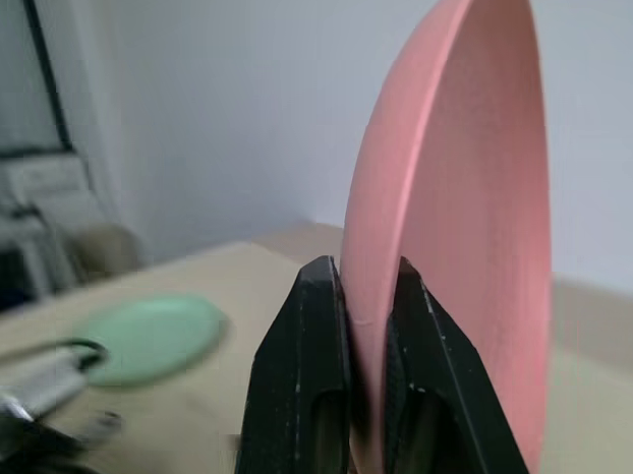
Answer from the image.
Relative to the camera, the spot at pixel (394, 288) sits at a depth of 2.6 inches.
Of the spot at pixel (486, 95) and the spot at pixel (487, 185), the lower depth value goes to the spot at pixel (486, 95).
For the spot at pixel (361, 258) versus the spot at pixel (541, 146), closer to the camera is the spot at pixel (361, 258).
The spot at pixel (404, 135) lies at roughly 2.6 inches from the camera.
